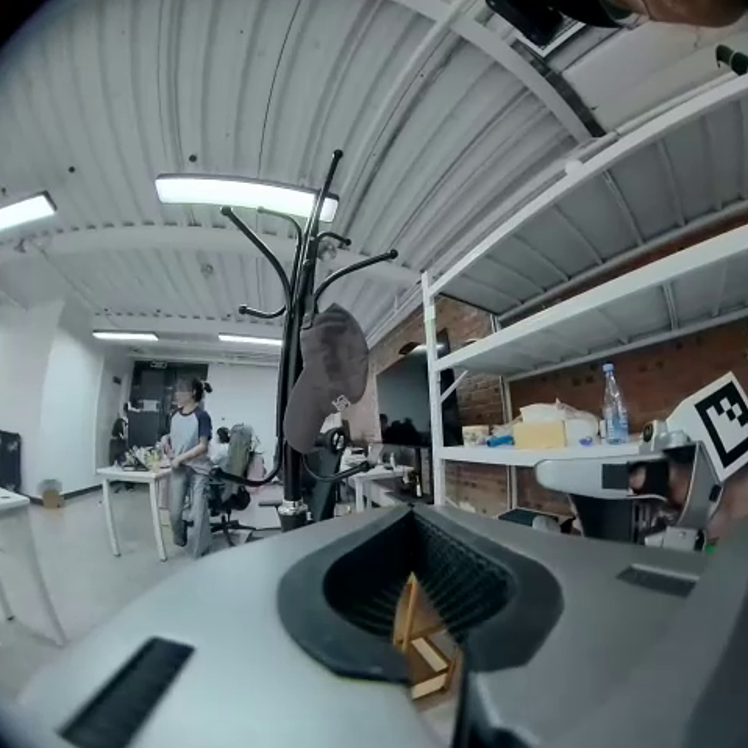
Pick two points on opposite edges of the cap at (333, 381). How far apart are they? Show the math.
Real span: about 11.8 cm
Endpoints: (298, 375), (366, 388)
Span in pixels = sqrt((366 - 298)^2 + (388 - 375)^2) = 69 px
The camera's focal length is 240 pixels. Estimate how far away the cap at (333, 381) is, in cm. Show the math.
Depth = focal length * real span / span in pixels = 240 * 11.8 / 69 = 41.0 cm
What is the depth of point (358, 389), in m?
0.41
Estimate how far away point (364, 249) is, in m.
2.17
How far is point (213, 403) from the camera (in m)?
4.05
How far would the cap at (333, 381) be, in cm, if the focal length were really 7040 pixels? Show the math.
Depth = focal length * real span / span in pixels = 7040 * 11.8 / 69 = 1203.9 cm
